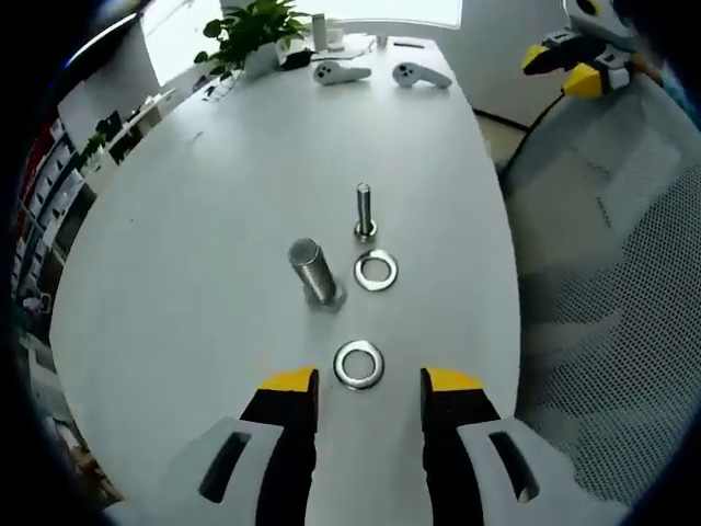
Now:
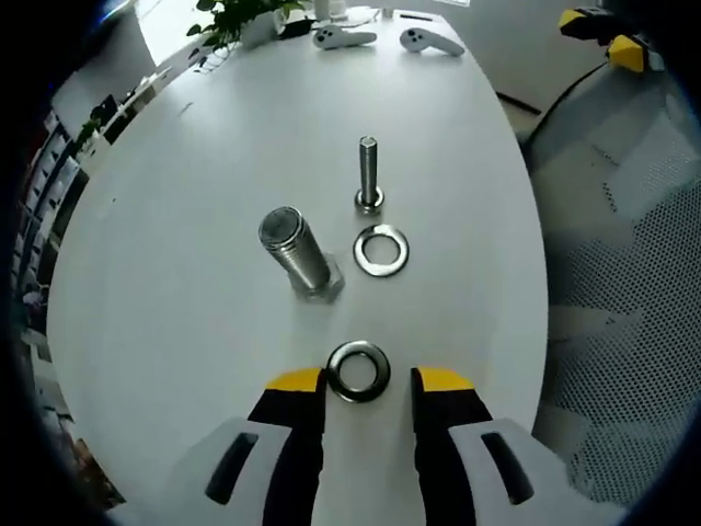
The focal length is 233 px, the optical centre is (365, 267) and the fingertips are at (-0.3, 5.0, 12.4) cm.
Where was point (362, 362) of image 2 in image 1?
[362, 358]
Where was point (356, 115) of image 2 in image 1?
[352, 148]
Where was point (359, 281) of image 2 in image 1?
[358, 294]
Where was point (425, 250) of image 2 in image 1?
[413, 270]
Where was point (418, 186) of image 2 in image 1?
[406, 216]
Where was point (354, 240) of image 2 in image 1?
[354, 262]
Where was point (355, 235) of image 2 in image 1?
[355, 258]
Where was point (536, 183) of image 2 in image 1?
[510, 208]
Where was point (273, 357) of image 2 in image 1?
[282, 358]
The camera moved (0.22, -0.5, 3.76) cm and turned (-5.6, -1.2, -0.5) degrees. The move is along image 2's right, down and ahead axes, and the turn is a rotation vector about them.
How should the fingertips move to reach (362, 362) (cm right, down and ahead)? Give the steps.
In image 1: (362, 358)
Lens distortion: small
With the camera's turn undone = (362, 358) rotated by (5.6, 1.2, 0.5) degrees = (366, 333)
Disparity in y = 333 − 362 = -29 px
Pixels from centre = 333 − 267 = 66 px
Depth = (focal length × move down − pixels from centre × move ahead) / disparity = (233 × (-0.5) − 66 × 3.76) / (-29) = (-116.5 − 248.16) / (-29) = -364.66 / (-29) = 12.6 cm
Right of the camera ≈ -0.1 cm
Down from the camera ≈ 5.5 cm
Offset = (right, down, depth) − fingertips = (-0.1, 5.5, 12.6) − (-0.3, 5.0, 12.4) = (0.2, 0.5, 0.2) cm
Would the fingertips close on that exact spot? yes
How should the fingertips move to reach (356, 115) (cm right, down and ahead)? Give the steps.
In image 1: (352, 148)
Lens distortion: too large to triangulate
Estimated depth ≈ 20.9 cm
Right of the camera ≈ -0.9 cm
Down from the camera ≈ -16.1 cm
Offset = (right, down, depth) − fingertips = (-0.9, -16.1, 20.9) − (-0.3, 5.0, 12.4) = (-0.6, -21.1, 8.5) cm
Would the fingertips close on that exact spot? no
